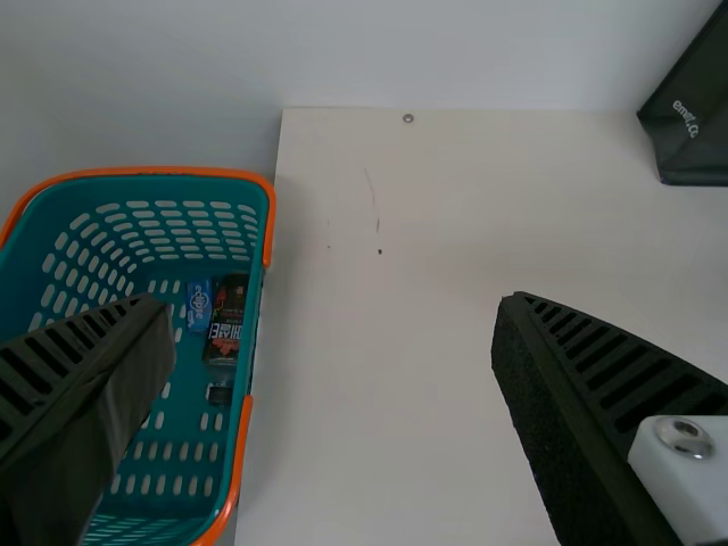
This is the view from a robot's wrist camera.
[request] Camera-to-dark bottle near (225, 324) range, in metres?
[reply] 0.539 m.
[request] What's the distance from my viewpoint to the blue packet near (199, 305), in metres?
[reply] 0.592 m.
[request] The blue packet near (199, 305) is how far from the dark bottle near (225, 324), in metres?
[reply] 0.077 m.
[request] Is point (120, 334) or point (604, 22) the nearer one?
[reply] Point (120, 334).
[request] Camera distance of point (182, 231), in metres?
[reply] 0.581 m.
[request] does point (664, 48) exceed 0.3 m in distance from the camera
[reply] Yep.
